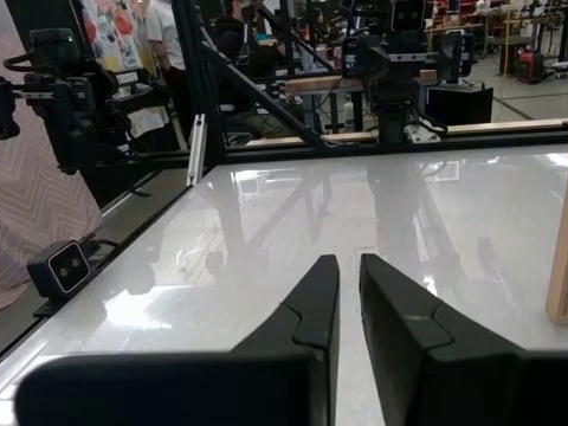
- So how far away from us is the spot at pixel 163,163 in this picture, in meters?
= 0.815
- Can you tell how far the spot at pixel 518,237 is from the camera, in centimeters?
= 39.9
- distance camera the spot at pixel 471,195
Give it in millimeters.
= 505
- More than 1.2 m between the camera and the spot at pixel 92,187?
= yep
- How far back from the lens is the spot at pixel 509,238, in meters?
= 0.399
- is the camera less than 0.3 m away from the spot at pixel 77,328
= nope
